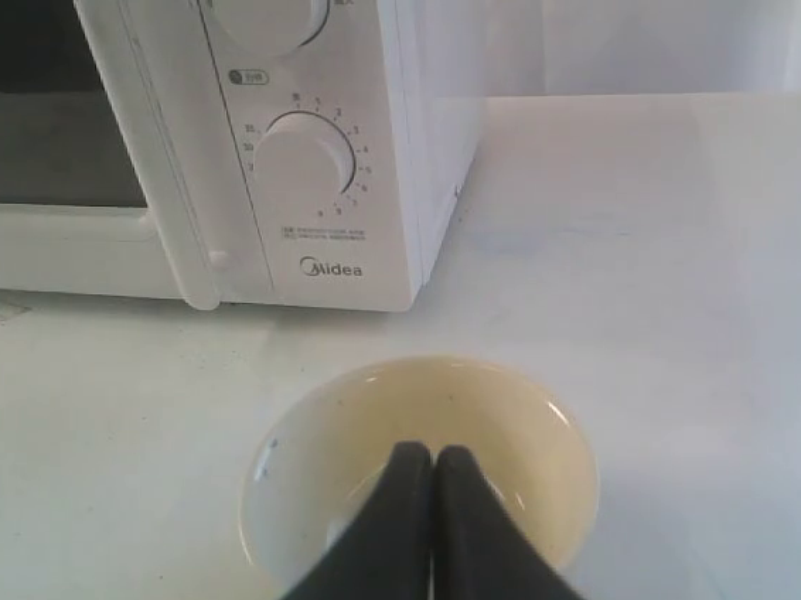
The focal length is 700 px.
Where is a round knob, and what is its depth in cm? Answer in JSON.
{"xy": [269, 27], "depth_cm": 28.0}
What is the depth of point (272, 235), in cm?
36.1
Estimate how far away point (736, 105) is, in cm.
60.0
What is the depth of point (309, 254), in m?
0.37
